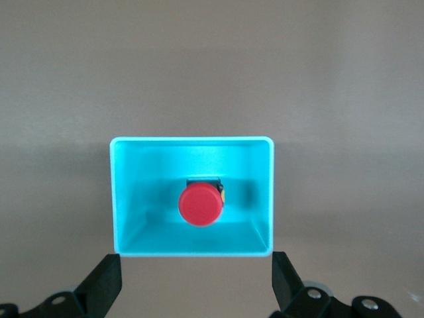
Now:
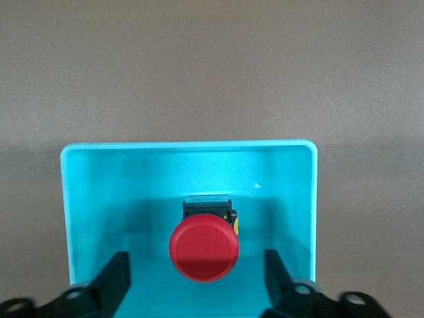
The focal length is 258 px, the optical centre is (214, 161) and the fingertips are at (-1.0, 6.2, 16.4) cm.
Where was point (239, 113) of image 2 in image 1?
[227, 118]
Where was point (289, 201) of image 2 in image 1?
[259, 180]
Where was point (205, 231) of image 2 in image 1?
[201, 193]
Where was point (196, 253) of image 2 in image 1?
[195, 207]
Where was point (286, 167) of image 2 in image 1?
[258, 157]
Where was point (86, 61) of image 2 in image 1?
[118, 79]
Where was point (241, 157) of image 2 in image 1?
[228, 150]
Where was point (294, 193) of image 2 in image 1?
[262, 175]
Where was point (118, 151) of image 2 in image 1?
[141, 144]
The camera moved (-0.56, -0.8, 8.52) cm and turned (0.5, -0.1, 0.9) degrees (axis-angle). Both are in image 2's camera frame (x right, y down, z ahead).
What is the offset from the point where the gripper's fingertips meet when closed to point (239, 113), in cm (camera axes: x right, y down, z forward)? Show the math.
Match in image 1: (227, 118)
Lens distortion: small
Without the rotation = (227, 118) rotated by (-0.5, 0.1, -0.9) degrees = (227, 120)
Parallax in x = 227 - 239 = -12 px
Pixels from centre = 227 - 214 = 13 px
Depth = (focal length * move right - pixels from centre * move ahead) / parallax = (258 * (-0.56) - 13 * 8.52) / (-12) = (-144.48 - 110.76) / (-12) = -255.24 / (-12) = 21.3 cm
Right of the camera = (x - centre x) * depth / focal length = (239 - 214) * 21.3 / 258 = 2.1 cm
Down from the camera = (y - centre y) * depth / focal length = (113 - 161) * 21.3 / 258 = -4.0 cm
Offset = (right, down, depth) - fingertips = (2.1, -4.0, 21.3) - (-1.0, 6.2, 16.4) = (3.1, -10.2, 4.9) cm
Between the fingers? no
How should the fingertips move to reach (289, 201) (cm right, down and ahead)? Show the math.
Match in image 1: (259, 180)
Lens distortion: small
Without the rotation = (259, 180) rotated by (-0.5, 0.1, -0.9) degrees = (260, 182)
Parallax in x = 260 - 289 = -29 px
Pixels from centre = 260 - 214 = 46 px
Depth = (focal length * move right - pixels from centre * move ahead) / parallax = (258 * (-0.56) - 46 * 8.52) / (-29) = (-144.48 - 391.92) / (-29) = -536.4 / (-29) = 18.5 cm
Right of the camera = (x - centre x) * depth / focal length = (289 - 214) * 18.5 / 258 = 5.4 cm
Down from the camera = (y - centre y) * depth / focal length = (201 - 161) * 18.5 / 258 = 2.9 cm
Offset = (right, down, depth) - fingertips = (5.4, 2.9, 18.5) - (-1.0, 6.2, 16.4) = (6.4, -3.3, 2.1) cm
Between the fingers? no
